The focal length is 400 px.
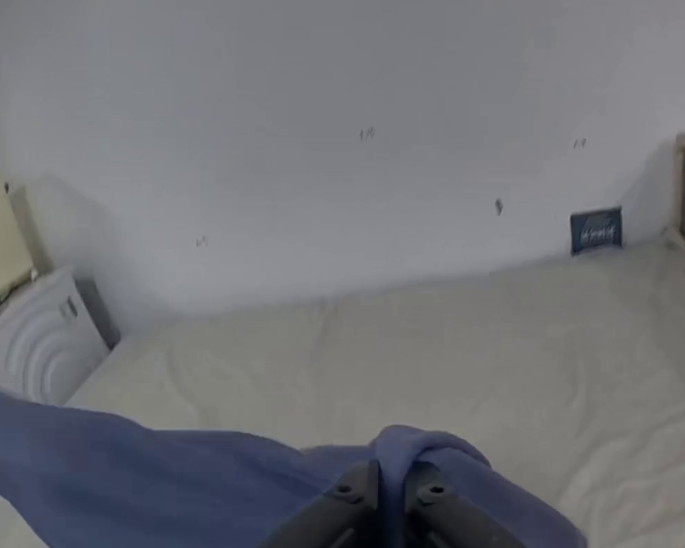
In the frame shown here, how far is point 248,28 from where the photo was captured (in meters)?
1.029

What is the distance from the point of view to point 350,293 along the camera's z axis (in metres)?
1.308

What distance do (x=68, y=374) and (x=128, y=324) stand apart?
38.3 centimetres

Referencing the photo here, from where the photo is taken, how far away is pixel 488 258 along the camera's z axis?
1.170 meters

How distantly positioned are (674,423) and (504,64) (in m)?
0.968

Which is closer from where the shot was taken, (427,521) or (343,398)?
(427,521)

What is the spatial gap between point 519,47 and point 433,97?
0.289 meters

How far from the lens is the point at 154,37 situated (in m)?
1.079

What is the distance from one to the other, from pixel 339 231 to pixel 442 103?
0.495 m

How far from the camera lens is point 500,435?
564 millimetres

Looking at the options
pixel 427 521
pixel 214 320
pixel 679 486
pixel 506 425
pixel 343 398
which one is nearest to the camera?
pixel 427 521

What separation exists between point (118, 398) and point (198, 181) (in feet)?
2.368

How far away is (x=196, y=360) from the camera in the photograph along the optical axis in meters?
1.088

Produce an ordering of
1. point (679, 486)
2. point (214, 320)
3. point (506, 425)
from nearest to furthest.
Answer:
point (679, 486) < point (506, 425) < point (214, 320)

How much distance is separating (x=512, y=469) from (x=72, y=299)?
5.240ft

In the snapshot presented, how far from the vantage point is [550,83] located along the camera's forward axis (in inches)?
36.53

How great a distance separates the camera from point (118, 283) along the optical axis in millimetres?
1509

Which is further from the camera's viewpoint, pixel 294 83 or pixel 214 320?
pixel 214 320

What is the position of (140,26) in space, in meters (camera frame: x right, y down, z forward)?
(-0.704, -0.824, 1.067)

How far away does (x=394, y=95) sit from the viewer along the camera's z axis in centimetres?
103.8

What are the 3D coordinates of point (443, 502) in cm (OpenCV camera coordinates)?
(2.2, 5.3, 7.9)

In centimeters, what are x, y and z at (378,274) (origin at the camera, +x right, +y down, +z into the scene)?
(11.5, 0.0, 126.5)

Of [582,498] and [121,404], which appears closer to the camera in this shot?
[582,498]
